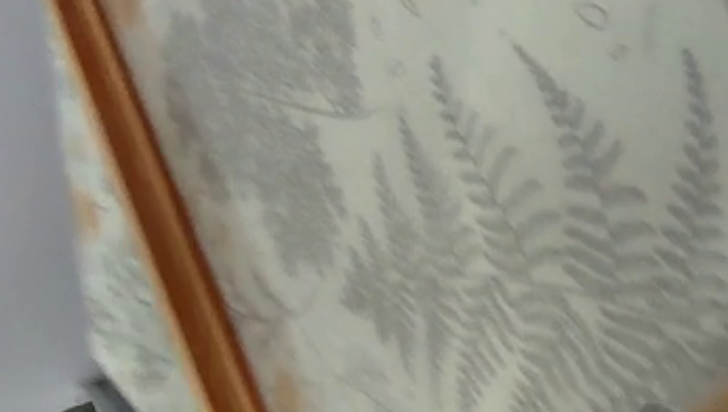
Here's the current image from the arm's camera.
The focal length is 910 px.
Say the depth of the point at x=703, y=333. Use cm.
Approx. 15.8 cm.
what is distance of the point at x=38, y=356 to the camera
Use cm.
Approx. 62.6 cm.
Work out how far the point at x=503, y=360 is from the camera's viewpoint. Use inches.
Approx. 8.2 in.
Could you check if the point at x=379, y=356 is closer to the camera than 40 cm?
Yes.
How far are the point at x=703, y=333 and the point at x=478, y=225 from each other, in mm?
Approx. 64 mm.
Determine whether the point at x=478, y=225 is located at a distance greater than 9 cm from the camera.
Yes.
